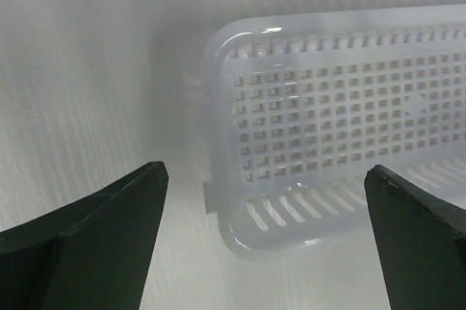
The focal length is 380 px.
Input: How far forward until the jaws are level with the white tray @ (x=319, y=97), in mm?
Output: 65
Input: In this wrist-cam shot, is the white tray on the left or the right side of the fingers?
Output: right
